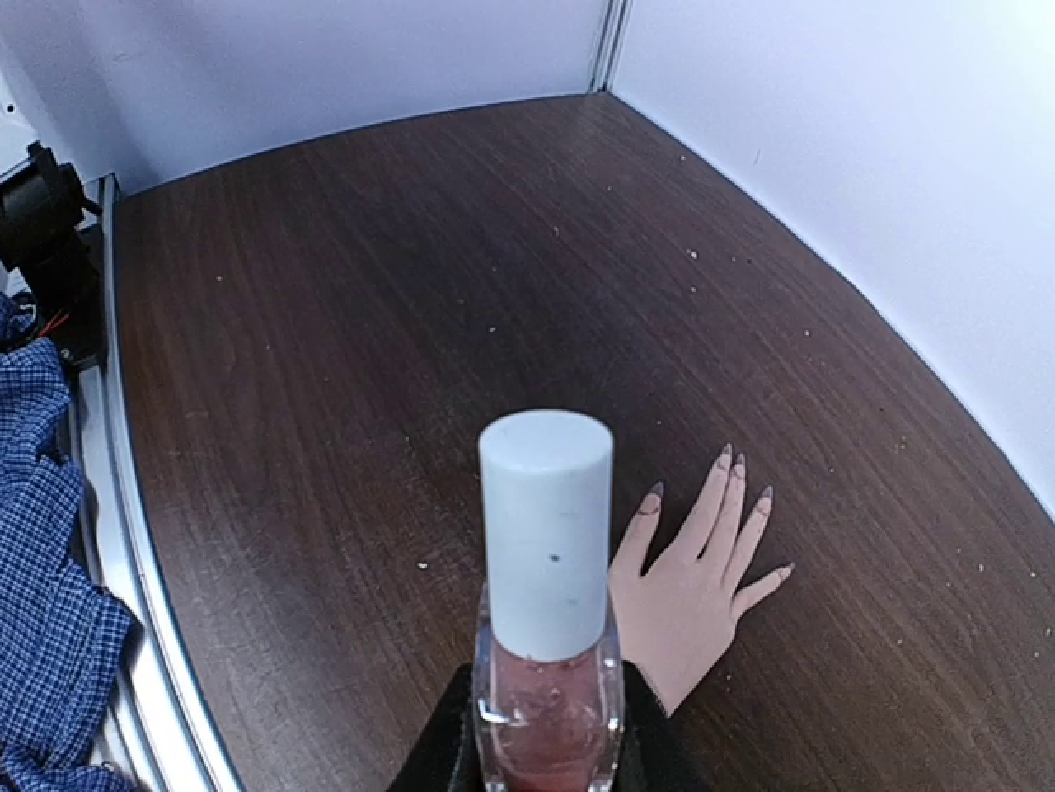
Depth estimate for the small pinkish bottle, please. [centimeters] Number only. 6.8
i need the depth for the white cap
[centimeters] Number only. 6.1
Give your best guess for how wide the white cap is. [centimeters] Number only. 1.5
